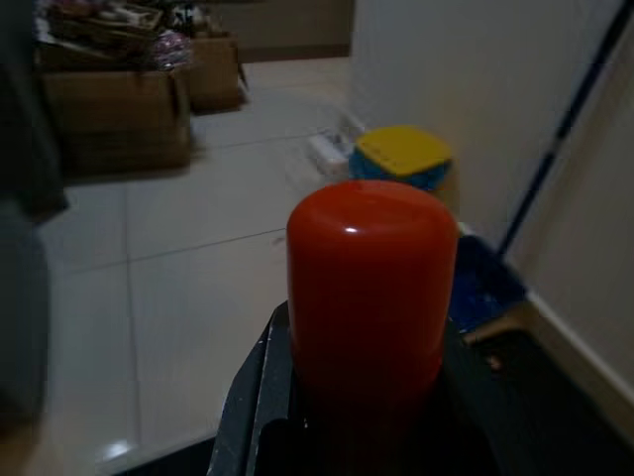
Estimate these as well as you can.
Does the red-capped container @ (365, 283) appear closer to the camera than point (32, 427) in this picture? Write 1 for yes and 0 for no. 1
